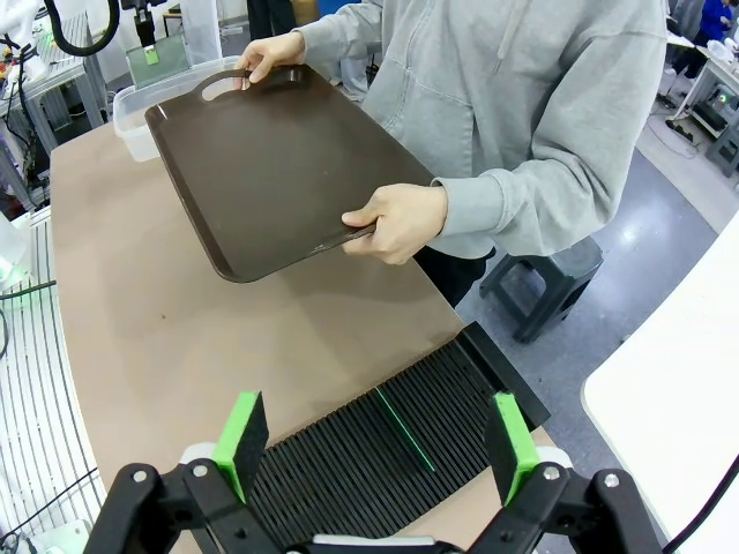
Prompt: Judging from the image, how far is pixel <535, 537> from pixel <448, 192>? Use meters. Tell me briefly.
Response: The Euclidean distance from pixel <535, 537> to pixel <448, 192> measures 0.425 m.

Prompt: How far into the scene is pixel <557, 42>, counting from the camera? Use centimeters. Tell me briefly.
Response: The depth of pixel <557, 42> is 41.7 cm.

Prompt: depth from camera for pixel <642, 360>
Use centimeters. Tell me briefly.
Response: The estimated depth of pixel <642, 360> from the camera is 63.4 cm.

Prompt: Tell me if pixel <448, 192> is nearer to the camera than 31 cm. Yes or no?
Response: No.

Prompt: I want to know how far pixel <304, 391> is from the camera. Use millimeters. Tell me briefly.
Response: Seen from the camera, pixel <304, 391> lies at a depth of 562 mm.

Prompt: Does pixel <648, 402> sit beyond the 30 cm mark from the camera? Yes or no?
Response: Yes.

